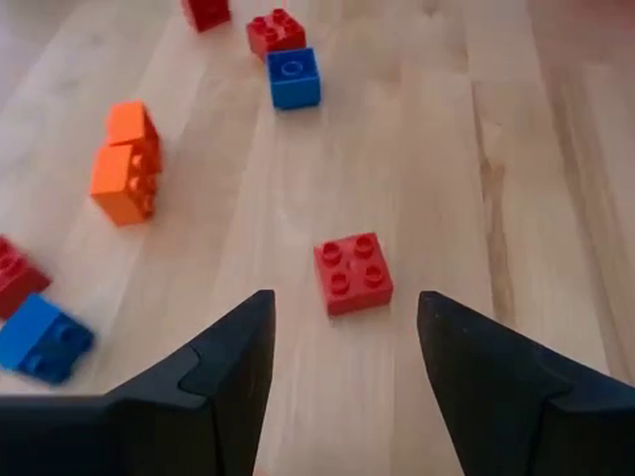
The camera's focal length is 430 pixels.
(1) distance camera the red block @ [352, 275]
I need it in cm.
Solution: 20.3cm
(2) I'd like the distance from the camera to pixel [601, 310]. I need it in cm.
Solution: 20.5cm
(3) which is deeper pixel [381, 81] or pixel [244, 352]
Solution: Pixel [381, 81]
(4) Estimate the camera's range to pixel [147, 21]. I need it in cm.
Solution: 35.0cm
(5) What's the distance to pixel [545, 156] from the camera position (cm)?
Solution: 25.6cm
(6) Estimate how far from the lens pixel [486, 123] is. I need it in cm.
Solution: 27.2cm
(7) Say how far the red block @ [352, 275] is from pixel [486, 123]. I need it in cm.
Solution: 14.4cm
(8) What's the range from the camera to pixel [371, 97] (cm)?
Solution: 29.0cm
